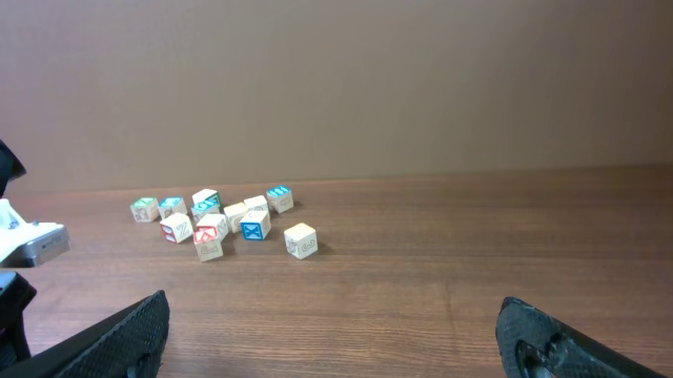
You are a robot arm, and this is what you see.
How wide is the bird cube located at (x=176, y=225), for grasping purposes? Say it as you would aloud.
Four centimetres

If you stretched a string from the bird cube located at (x=176, y=225) straight to the pale cube located at (x=235, y=211), how long would it be? Say it as you would aloud.
Eight centimetres

Guess how far the pale cube located at (x=235, y=211) is from the lens. Say it as you would aloud.
Forty-nine centimetres

